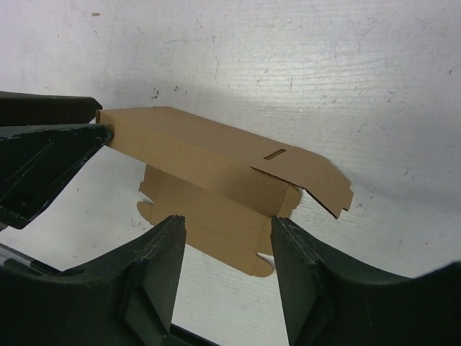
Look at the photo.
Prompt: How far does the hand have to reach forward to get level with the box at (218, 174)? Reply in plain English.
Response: The approach depth from the fingertips to the box at (218, 174) is about 25 mm.

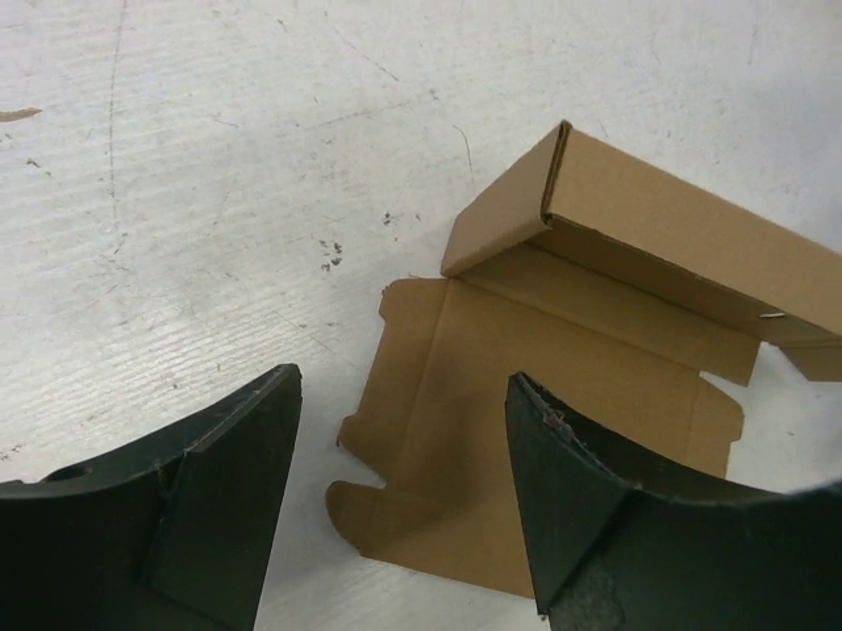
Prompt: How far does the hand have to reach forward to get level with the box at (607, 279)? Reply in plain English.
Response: The approach depth from the fingertips to the box at (607, 279) is about 68 mm.

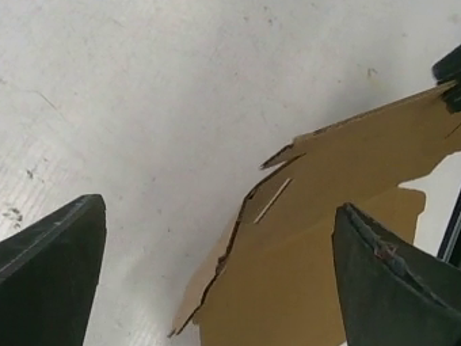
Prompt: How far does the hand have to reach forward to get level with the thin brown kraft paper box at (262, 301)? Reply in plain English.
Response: The approach depth from the fingertips to the thin brown kraft paper box at (262, 301) is about 46 mm.

